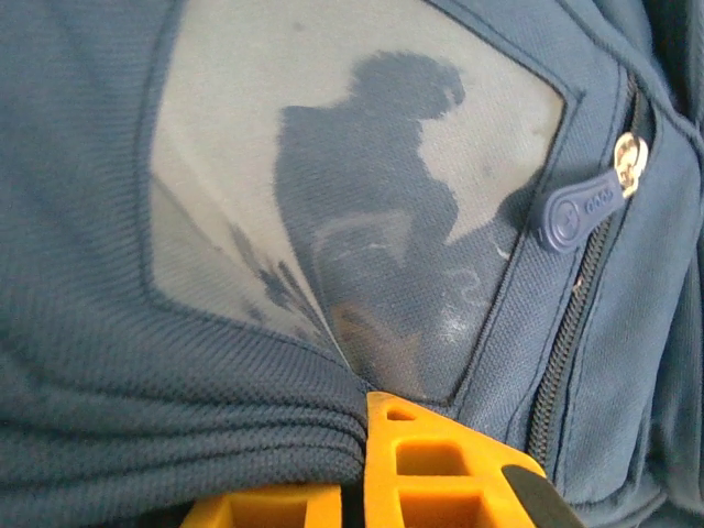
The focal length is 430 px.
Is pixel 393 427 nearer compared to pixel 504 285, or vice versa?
pixel 393 427

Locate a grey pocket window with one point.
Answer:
(352, 187)

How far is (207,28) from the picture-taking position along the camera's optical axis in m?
0.093

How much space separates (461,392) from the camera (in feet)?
0.390

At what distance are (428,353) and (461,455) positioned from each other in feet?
0.160

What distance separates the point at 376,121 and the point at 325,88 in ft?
0.052

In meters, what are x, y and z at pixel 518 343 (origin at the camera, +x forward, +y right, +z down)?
(0.126, 0.051, 0.024)

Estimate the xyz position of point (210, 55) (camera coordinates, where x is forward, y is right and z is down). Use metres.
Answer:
(0.093, -0.030, -0.045)

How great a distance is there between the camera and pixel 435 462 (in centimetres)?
7.3

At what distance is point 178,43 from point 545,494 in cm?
10.4

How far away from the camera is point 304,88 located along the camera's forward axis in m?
0.103

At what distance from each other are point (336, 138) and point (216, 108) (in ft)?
0.096

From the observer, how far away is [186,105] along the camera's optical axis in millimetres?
89

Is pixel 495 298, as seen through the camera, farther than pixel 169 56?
Yes

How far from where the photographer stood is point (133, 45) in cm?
8.5

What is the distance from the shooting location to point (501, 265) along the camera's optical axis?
126 millimetres

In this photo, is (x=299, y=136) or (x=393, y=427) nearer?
(x=393, y=427)

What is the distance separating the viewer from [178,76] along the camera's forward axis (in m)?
0.089
